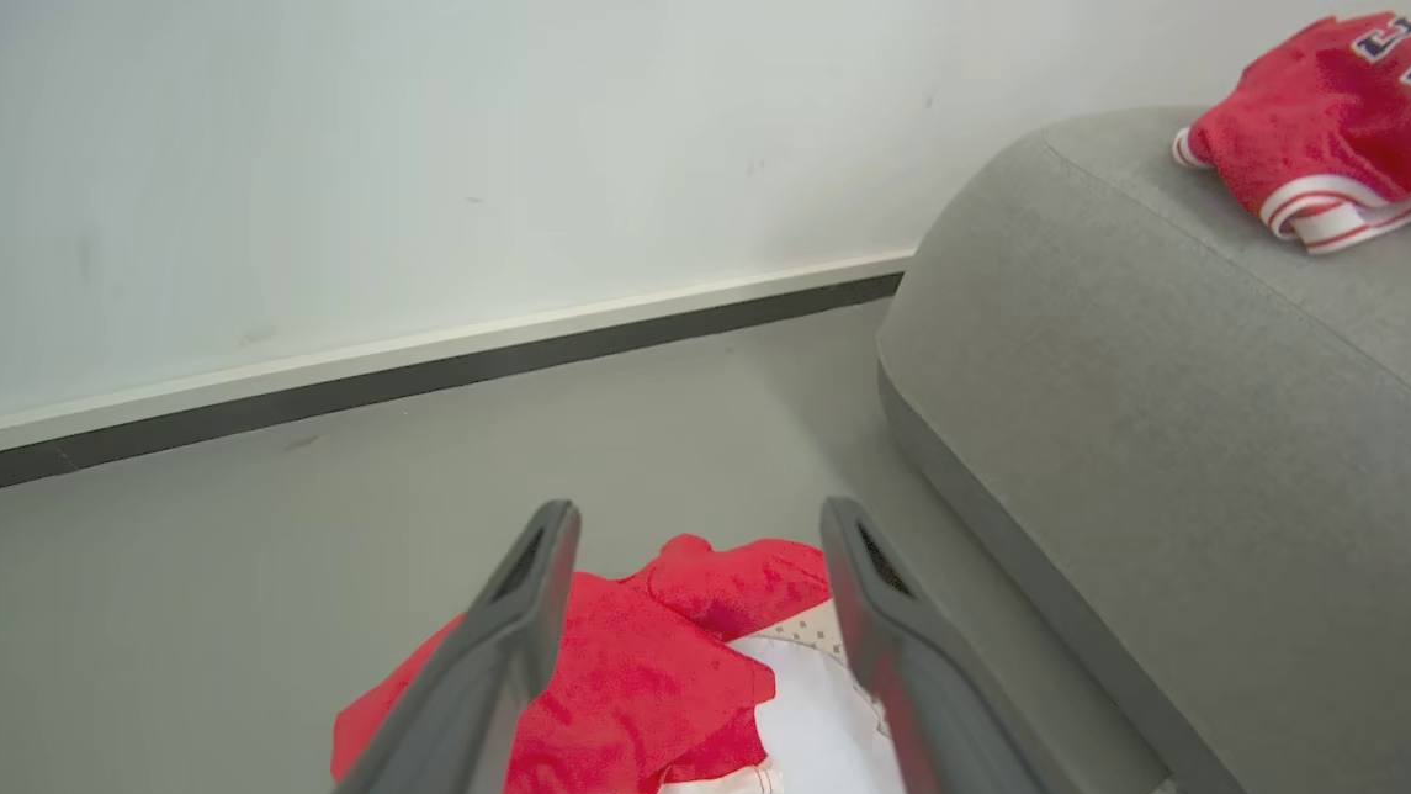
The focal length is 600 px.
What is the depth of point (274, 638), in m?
0.454
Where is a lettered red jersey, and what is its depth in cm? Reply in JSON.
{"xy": [1333, 139], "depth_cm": 30.4}
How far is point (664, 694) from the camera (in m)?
0.339
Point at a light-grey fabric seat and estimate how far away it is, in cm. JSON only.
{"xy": [1181, 392], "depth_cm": 34.7}
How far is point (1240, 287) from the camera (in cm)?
32.8
